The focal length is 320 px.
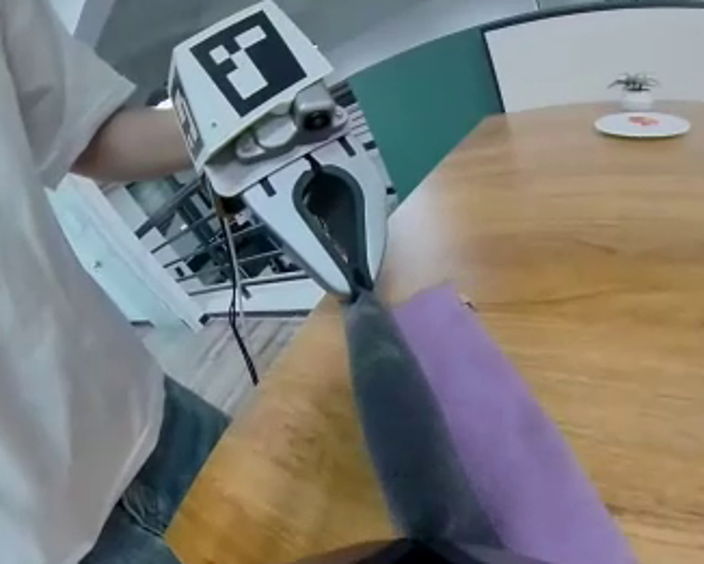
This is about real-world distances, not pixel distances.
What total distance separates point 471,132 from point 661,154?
1.412 feet

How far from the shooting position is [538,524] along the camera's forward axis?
101mm

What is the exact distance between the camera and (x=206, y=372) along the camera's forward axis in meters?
2.294

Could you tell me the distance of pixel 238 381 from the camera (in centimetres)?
196.3

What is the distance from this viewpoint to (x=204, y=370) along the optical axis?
7.662 ft

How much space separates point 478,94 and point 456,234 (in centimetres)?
65.8

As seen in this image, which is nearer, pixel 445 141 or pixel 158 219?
pixel 445 141

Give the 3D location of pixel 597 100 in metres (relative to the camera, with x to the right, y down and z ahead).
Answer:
(0.507, -0.450, 0.602)

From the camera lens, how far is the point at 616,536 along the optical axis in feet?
0.256

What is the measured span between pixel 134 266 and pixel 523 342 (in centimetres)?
327.4

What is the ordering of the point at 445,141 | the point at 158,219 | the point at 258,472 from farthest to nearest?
1. the point at 158,219
2. the point at 445,141
3. the point at 258,472

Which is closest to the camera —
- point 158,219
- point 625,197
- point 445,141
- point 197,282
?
point 625,197

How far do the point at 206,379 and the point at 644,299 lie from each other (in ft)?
8.110

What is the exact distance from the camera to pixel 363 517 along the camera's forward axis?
151mm

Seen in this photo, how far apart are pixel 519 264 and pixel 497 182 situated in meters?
0.208

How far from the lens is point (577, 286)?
21.1cm

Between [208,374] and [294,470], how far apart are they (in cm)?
232.3

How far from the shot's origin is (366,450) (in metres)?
0.189

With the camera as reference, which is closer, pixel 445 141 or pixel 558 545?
pixel 558 545

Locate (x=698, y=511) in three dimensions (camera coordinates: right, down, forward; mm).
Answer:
(146, 88, 65)

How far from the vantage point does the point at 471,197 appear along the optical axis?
418 mm

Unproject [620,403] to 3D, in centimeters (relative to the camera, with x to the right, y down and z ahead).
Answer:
(14.0, 5.6, 12.6)

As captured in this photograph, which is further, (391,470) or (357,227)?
(357,227)
